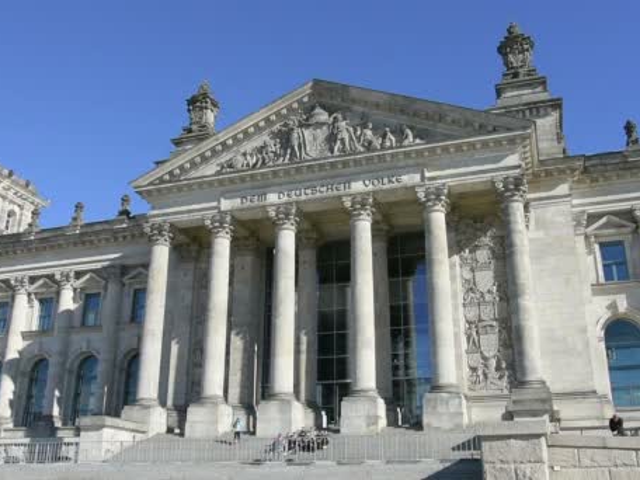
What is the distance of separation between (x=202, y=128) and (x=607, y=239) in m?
21.0

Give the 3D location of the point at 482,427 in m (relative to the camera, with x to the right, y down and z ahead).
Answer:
(3.53, 4.08, 15.58)

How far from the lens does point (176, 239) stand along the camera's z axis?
3460 centimetres

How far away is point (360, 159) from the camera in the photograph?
101 ft

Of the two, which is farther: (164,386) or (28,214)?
(28,214)

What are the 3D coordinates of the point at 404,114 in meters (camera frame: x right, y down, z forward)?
(3.71, -5.48, 31.26)

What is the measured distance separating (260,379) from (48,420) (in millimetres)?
12543

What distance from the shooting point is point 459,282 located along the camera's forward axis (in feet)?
99.9

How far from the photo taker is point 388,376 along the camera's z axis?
3091cm

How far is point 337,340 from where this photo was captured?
109 ft

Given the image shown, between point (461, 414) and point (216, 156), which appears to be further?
point (216, 156)

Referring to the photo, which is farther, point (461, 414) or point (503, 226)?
point (503, 226)

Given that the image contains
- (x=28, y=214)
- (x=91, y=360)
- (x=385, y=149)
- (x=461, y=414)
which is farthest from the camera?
(x=28, y=214)

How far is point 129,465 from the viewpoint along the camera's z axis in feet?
75.6

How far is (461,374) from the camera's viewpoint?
28.8m

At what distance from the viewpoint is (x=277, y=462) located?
896 inches

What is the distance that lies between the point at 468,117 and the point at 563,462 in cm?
1725

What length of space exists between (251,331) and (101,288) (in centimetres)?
1155

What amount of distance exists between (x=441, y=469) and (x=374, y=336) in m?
9.84

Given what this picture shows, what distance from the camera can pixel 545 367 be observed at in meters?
28.4

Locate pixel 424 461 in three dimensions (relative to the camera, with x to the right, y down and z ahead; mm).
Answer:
(3047, 6440, 20862)

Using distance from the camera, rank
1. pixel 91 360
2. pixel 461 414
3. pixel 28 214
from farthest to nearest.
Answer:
pixel 28 214, pixel 91 360, pixel 461 414

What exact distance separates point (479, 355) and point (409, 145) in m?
9.21
